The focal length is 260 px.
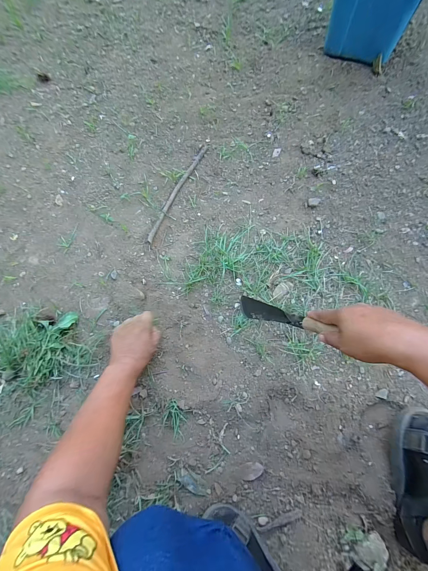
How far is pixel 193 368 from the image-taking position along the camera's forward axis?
538 mm

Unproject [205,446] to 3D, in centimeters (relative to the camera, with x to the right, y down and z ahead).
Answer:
(-1.7, 31.1, 49.6)

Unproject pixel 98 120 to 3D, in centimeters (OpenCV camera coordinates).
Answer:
(-31.7, -45.1, 70.6)

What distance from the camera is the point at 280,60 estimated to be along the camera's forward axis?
76.2 cm

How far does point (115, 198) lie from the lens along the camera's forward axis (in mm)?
638

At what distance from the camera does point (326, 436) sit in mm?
502

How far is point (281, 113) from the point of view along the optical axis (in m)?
0.707

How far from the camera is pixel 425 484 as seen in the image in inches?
17.35

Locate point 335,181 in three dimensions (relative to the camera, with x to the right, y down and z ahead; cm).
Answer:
(30.2, -25.9, 64.1)

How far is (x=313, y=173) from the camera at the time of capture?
25.60 inches

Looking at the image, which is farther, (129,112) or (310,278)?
(129,112)

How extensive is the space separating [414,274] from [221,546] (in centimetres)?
63.0

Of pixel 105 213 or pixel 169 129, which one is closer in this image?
pixel 105 213

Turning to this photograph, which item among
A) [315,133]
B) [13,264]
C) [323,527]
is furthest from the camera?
[315,133]

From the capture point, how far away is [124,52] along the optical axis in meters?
0.777

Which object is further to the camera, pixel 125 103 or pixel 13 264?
pixel 125 103

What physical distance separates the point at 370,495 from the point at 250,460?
225mm

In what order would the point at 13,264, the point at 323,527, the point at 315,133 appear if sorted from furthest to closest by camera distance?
1. the point at 315,133
2. the point at 13,264
3. the point at 323,527

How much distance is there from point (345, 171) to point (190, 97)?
18.76 inches

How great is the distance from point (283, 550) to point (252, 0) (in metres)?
1.464

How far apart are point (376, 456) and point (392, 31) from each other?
0.996m

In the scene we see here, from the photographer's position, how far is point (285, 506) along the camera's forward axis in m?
0.478

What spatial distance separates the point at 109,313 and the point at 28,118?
0.592m
